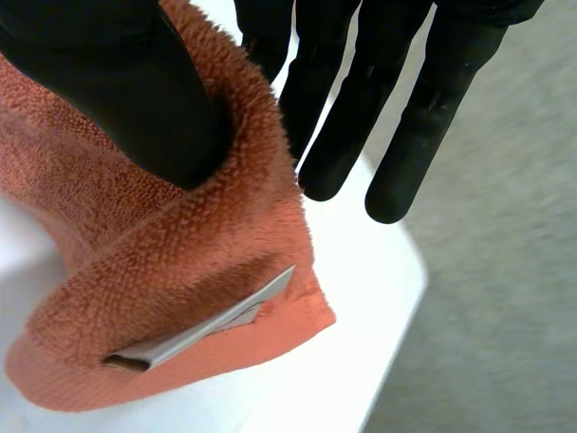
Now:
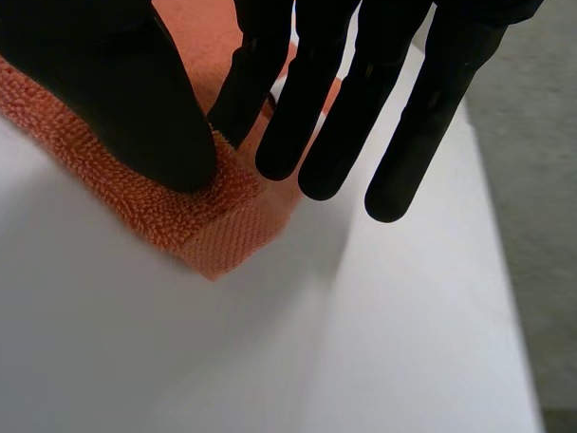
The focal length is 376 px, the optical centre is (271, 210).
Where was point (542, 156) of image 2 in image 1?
[475, 350]
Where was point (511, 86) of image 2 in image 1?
[467, 292]
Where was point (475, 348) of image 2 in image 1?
out of view
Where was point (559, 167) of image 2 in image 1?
[485, 364]
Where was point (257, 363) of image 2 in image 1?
out of view
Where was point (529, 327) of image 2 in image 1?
out of view
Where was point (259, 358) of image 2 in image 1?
out of view
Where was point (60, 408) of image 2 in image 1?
out of view
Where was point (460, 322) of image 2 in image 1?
out of view
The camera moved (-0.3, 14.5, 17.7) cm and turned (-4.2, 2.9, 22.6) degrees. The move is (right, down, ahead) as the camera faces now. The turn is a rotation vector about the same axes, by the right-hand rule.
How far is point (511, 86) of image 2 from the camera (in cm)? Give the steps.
Match in image 1: (467, 292)
Lens distortion: small
Without the rotation = (467, 292) rotated by (4.2, -2.9, -22.6) degrees = (453, 188)
Disparity in y = 188 − 86 = 102 px
Pixels from centre = 188 − 210 = -22 px
Depth = (focal length × move down − pixels from centre × move ahead) / disparity = (376 × 14.5 − (-22) × 17.7) / 102 = (5452 − (-389.4)) / 102 = 5841.4 / 102 = 57.3 cm
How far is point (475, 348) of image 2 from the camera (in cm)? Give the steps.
Match in image 1: out of view, so can't triangulate
Depth by eye ≈ 18.5 cm
